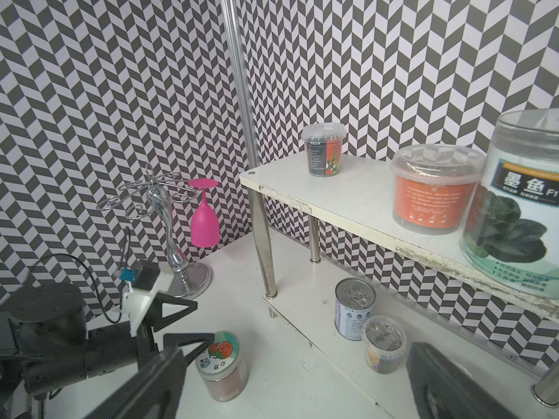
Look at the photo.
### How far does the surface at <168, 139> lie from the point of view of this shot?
0.67 meters

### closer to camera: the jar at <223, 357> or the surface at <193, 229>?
the jar at <223, 357>

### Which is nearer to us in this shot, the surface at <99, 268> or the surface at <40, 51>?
the surface at <40, 51>

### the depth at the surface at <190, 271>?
0.70 meters

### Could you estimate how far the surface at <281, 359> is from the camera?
0.48 meters

